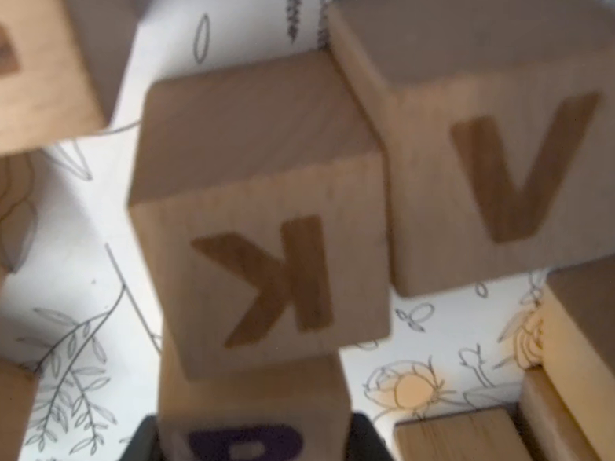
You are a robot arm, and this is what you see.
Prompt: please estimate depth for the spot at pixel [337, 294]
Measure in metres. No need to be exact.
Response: The spot at pixel [337, 294] sits about 0.07 m away.

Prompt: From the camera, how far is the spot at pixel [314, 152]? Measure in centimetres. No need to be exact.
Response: I'd say 6 cm.

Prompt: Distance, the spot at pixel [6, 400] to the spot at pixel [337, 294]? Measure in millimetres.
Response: It's about 76 mm.

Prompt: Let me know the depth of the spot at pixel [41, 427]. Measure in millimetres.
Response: It's roughly 126 mm from the lens.

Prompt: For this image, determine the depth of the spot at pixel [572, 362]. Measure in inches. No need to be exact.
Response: I'd say 5 in.

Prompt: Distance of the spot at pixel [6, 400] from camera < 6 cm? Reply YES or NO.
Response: NO

